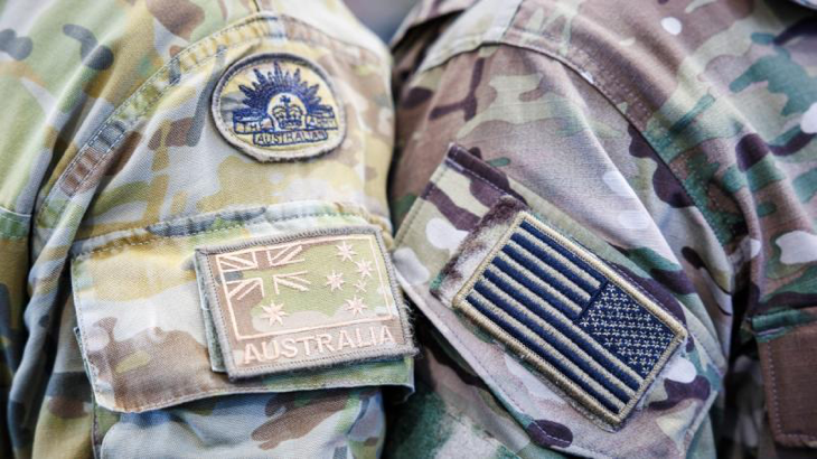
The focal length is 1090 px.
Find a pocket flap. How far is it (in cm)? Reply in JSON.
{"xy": [179, 330], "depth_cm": 43.7}
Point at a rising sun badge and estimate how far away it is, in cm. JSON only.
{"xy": [279, 109], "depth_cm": 46.9}
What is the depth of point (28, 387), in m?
0.485
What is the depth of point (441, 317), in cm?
47.0
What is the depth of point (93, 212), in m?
0.458
